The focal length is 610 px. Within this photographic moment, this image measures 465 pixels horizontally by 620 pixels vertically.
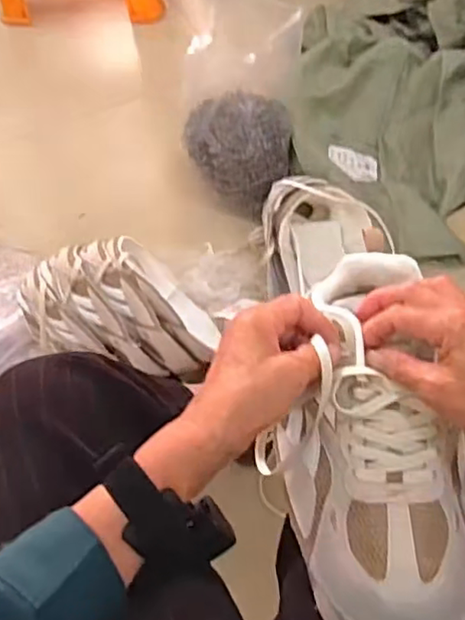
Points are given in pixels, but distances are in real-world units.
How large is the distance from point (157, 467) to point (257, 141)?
79.0cm

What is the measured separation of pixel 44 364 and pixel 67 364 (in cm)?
1.9

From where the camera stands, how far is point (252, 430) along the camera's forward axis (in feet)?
1.166

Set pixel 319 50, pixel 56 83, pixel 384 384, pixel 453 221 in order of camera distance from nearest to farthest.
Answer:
pixel 384 384 < pixel 453 221 < pixel 319 50 < pixel 56 83

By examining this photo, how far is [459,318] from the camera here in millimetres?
371

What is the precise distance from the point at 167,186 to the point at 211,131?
0.219 meters

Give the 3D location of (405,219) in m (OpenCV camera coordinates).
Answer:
(0.301, -0.158, 1.041)

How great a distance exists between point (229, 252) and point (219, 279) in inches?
3.35

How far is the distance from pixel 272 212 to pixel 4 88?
2.454ft

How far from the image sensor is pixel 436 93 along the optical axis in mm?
1155

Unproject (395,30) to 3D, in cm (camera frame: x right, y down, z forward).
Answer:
(35.9, -61.7, 131.8)

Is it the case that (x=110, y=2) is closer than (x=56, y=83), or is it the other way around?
(x=56, y=83)

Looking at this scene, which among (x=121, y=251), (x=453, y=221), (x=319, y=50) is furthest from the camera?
(x=319, y=50)

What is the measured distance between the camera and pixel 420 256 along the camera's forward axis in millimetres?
1064

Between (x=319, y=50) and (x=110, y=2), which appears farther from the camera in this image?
(x=110, y=2)

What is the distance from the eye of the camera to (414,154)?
3.772 feet

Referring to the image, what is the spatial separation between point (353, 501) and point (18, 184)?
1024 millimetres

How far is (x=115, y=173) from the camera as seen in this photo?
1.234 meters

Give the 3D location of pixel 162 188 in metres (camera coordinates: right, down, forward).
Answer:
(-0.136, -0.240, 1.211)

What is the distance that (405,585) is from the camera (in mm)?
374

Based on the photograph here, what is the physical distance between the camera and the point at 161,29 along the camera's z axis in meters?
1.448

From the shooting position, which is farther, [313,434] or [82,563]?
[313,434]

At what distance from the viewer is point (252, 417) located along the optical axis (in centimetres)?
35.6
